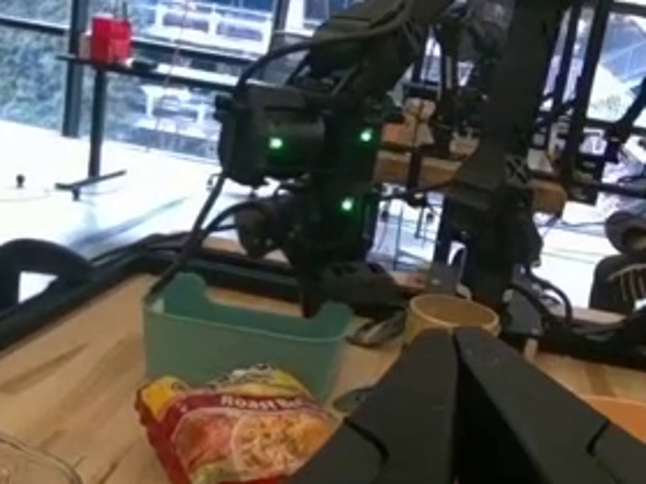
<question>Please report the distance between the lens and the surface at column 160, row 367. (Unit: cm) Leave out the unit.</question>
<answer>54.5</answer>
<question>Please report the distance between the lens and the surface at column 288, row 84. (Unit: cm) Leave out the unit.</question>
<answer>61.0</answer>
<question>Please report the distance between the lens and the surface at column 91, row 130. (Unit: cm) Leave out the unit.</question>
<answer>455.5</answer>
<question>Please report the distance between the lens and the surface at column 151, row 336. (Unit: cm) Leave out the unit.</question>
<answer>54.3</answer>
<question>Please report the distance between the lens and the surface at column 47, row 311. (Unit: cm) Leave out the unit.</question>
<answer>65.4</answer>
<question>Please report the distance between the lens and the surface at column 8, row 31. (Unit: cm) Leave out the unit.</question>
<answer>463.2</answer>
